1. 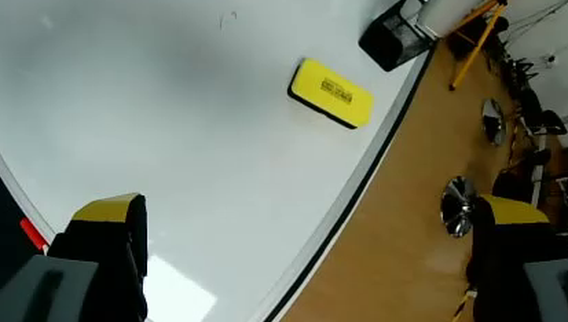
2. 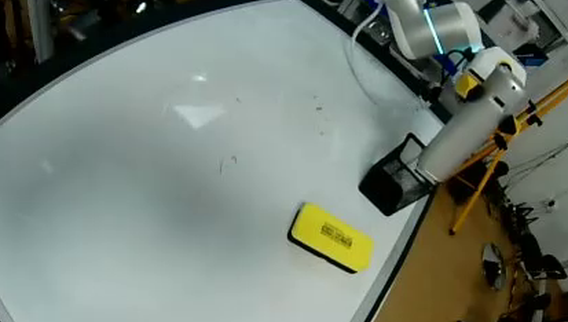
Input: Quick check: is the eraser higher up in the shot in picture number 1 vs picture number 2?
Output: yes
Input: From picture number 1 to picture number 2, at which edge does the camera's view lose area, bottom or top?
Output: bottom
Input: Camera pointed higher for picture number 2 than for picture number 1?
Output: yes
